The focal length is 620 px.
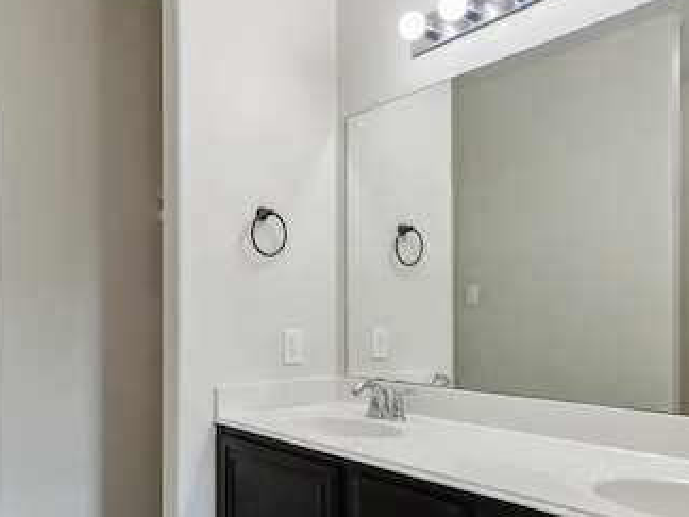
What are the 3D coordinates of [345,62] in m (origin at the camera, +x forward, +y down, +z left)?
(2.41, -0.71, 0.01)

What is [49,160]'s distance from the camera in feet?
8.40

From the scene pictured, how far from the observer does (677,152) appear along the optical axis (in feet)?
5.23

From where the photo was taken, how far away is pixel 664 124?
5.34ft

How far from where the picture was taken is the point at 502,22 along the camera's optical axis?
1973mm

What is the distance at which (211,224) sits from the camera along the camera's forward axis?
1.98 metres

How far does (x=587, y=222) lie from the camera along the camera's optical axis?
1761mm

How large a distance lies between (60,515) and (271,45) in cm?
206

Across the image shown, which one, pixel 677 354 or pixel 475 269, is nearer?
pixel 677 354

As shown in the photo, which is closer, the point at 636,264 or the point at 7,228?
the point at 636,264

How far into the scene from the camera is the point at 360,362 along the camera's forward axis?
224 centimetres

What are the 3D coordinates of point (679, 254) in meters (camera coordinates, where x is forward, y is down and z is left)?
(1.57, 0.00, -0.76)

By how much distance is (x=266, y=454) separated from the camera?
1.73 meters

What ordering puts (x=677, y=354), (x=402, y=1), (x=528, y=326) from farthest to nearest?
(x=402, y=1), (x=528, y=326), (x=677, y=354)

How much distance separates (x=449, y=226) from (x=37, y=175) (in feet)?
5.54

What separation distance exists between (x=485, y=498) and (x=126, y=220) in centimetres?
211

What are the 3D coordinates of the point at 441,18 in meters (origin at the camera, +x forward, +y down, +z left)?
(2.06, -0.72, -0.28)

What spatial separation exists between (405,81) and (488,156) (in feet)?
1.39

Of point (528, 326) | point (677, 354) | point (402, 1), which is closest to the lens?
point (677, 354)

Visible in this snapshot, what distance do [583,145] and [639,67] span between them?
0.21m

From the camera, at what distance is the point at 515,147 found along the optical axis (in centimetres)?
194

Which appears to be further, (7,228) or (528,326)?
(7,228)

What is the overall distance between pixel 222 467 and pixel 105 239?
1.29m
